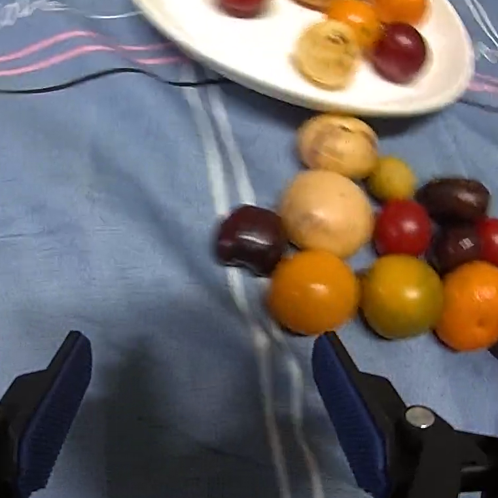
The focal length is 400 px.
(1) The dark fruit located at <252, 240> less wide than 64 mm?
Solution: Yes
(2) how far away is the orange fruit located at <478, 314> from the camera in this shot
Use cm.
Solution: 15.0 cm
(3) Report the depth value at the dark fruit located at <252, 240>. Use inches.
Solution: 6.7 in
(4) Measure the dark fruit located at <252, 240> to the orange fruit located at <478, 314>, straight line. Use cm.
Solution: 11.3 cm
